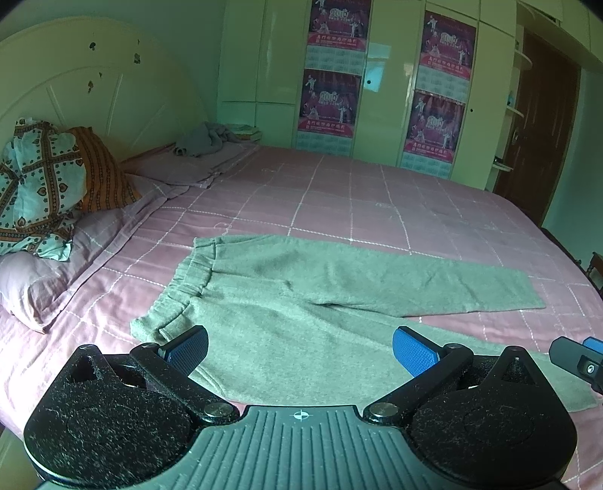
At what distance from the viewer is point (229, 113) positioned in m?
1.859

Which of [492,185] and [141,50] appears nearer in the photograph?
[141,50]

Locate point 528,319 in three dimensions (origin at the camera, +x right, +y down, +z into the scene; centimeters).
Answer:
(55.4, 15.7, 49.9)

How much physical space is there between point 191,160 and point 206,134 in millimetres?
273

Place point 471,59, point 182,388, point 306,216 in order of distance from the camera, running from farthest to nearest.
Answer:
point 471,59 → point 306,216 → point 182,388

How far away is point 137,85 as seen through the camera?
0.875 meters

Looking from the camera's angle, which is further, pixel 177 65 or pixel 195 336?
pixel 177 65

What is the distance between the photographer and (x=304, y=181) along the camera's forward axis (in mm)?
1044

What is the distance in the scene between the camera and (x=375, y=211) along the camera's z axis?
2.888 feet

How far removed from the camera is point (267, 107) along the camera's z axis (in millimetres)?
1812

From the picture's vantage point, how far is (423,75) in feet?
4.942

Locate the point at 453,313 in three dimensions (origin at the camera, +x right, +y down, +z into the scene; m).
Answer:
(0.309, 0.119, 0.500)

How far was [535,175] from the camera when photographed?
2.006 meters

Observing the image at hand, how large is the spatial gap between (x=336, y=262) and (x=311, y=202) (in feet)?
1.142

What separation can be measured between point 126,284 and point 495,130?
2374 mm

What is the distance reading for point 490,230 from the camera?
0.911 m

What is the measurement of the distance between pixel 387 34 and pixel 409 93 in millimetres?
470

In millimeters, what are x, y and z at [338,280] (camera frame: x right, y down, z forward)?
(67, 49, 534)

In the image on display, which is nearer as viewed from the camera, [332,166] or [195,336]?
[195,336]

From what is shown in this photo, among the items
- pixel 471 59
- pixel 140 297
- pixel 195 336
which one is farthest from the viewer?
pixel 471 59

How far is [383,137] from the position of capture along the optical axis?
181.4cm

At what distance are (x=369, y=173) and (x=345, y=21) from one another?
1223 millimetres

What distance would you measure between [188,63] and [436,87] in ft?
5.409
